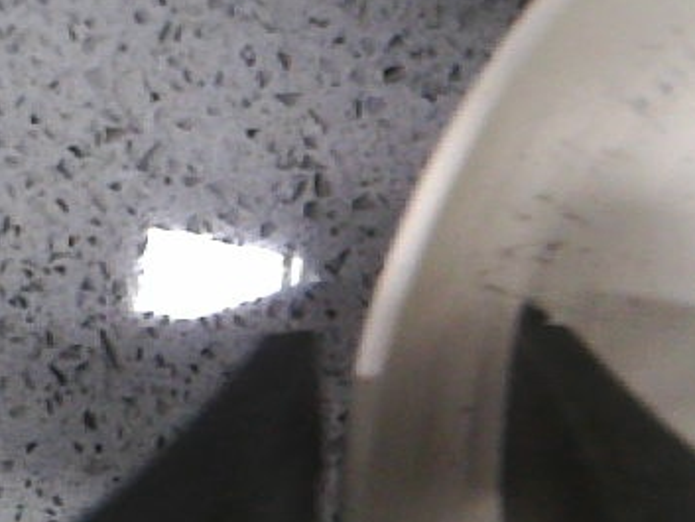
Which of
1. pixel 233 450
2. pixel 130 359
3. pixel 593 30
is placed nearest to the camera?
pixel 233 450

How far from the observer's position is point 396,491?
0.129m

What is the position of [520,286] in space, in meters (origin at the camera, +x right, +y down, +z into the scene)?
(0.023, 0.003, 0.128)

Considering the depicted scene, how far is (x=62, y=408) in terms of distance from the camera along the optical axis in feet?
0.465

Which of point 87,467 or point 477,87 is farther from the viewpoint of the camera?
point 87,467

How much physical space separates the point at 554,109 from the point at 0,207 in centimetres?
7.8

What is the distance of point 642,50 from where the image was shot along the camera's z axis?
118 mm

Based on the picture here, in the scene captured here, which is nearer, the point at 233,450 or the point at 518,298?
the point at 233,450

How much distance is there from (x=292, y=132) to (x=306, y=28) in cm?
1.4

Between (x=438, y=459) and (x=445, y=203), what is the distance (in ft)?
0.111

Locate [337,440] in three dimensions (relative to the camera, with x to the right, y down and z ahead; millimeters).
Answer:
(-1, 25, 138)

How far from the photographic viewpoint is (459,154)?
0.404 feet

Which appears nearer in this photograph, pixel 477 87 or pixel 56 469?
pixel 477 87

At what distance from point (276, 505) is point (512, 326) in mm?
49

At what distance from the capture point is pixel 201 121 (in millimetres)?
133

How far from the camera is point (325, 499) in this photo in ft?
0.449

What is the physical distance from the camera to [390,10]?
0.127m

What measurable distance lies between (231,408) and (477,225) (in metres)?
0.043

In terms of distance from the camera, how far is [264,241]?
134 millimetres

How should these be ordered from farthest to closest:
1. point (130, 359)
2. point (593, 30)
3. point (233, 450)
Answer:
point (130, 359) → point (593, 30) → point (233, 450)

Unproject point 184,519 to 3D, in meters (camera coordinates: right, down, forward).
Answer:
(-0.013, 0.020, 0.078)

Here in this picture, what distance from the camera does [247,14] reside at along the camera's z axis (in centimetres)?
13.0
